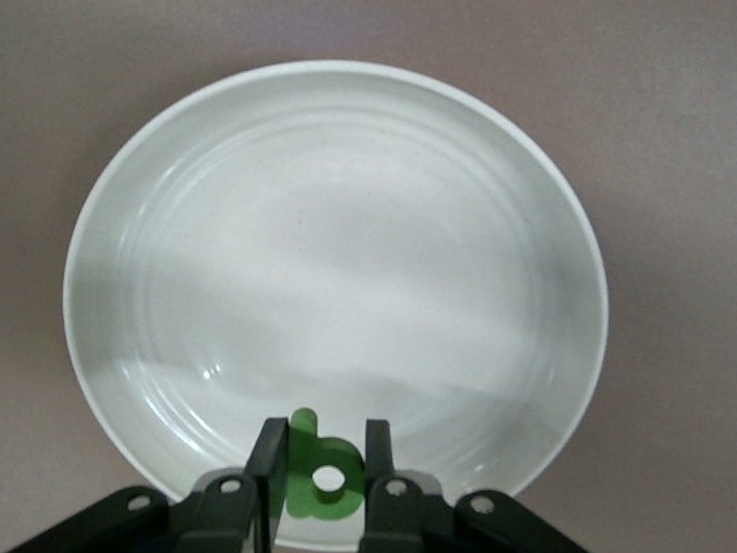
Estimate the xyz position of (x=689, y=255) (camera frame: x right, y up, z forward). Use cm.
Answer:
(12.7, 0.8, 20.0)

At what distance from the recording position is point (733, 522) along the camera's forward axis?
247 millimetres

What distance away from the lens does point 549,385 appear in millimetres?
202

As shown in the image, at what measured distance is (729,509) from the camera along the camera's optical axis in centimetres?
24.4

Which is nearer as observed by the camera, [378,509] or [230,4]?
[378,509]

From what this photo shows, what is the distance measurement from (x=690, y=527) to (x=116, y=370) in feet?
0.899

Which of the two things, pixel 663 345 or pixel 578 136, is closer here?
pixel 578 136

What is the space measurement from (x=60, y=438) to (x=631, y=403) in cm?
25.9

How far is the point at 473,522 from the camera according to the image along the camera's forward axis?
0.106 meters

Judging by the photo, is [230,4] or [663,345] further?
[663,345]

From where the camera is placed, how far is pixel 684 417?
22.6 cm

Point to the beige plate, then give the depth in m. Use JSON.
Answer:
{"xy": [333, 251], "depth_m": 0.196}

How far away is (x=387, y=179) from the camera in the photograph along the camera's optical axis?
18.6cm

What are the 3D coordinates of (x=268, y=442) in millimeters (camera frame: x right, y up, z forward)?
(-28, -47, 143)

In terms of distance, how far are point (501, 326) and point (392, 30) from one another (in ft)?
0.390

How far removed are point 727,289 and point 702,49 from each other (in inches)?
3.72

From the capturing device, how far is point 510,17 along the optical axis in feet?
0.558

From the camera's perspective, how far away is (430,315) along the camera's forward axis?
206mm
